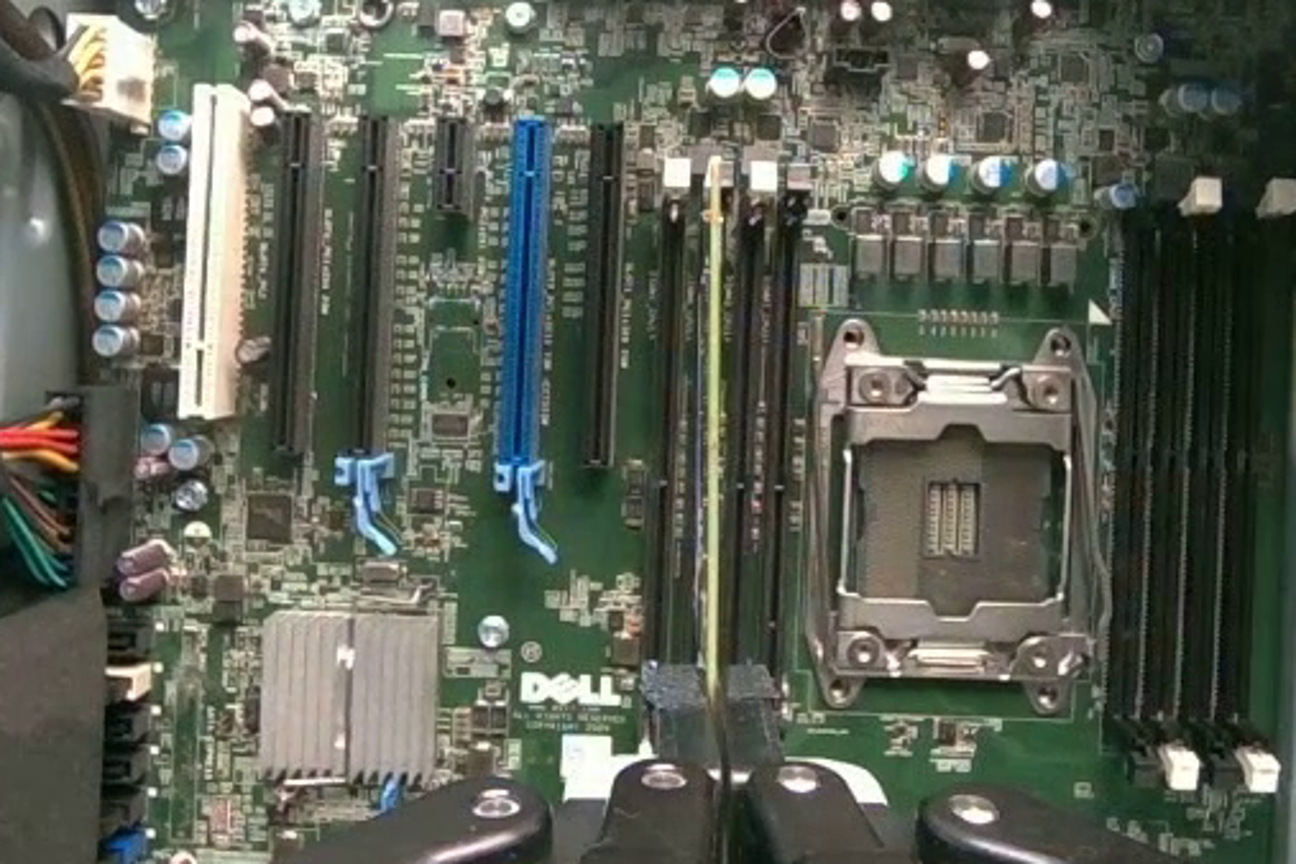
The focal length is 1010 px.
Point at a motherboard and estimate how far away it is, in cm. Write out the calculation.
Pixel: (586, 333)
Endpoints: (144, 412), (1282, 407)
Apparent size = √((1282 - 144)² + (412 - 407)²) = 1138 px
Physical size ≈ 30.7 cm
Depth = focal length × physical size / apparent size = 1010 × 30.7 / 1138 = 27.2 cm
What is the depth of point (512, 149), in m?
0.27
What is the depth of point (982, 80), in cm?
27.3
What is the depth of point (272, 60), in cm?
27.2
